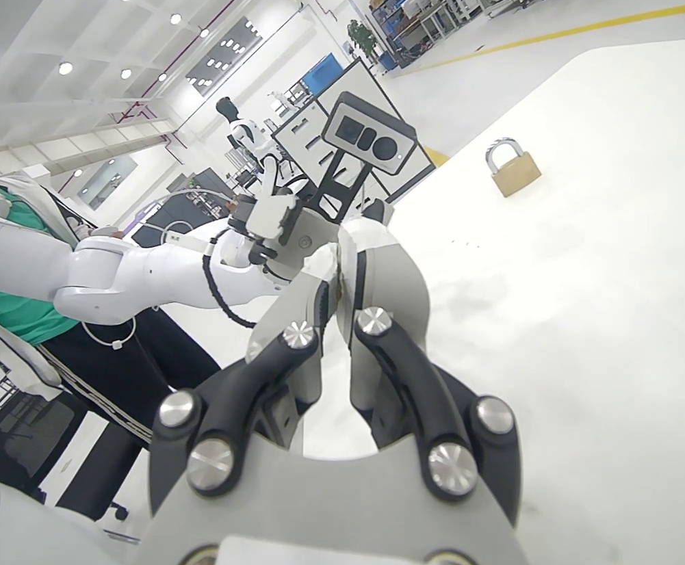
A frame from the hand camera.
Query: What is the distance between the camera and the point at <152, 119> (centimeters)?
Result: That's 516.4 cm.
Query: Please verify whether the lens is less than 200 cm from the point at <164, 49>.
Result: no
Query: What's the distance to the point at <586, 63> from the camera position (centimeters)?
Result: About 44.5 cm.
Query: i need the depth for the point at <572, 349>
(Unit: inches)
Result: Estimated at 8.6 in.
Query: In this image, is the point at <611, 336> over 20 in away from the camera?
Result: no
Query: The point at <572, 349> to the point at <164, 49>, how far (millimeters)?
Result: Somewhere around 6763 mm.
